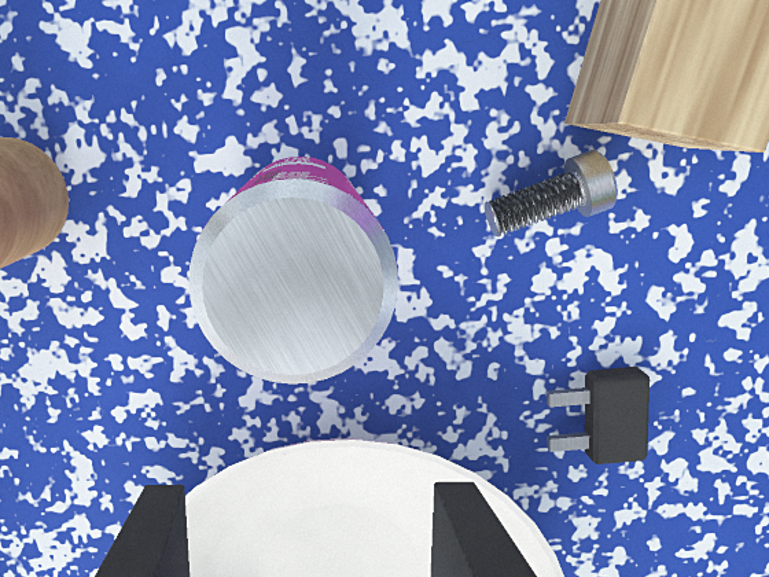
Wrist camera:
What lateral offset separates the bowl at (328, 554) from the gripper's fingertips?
Right: 1.5cm.
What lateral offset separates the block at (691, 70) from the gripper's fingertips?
Right: 12.8cm.
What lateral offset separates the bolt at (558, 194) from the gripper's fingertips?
Right: 10.2cm.
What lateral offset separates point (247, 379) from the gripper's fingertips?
Left: 2.4cm.
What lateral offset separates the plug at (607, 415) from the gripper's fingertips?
Right: 13.6cm.
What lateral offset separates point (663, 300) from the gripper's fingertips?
Right: 15.9cm.
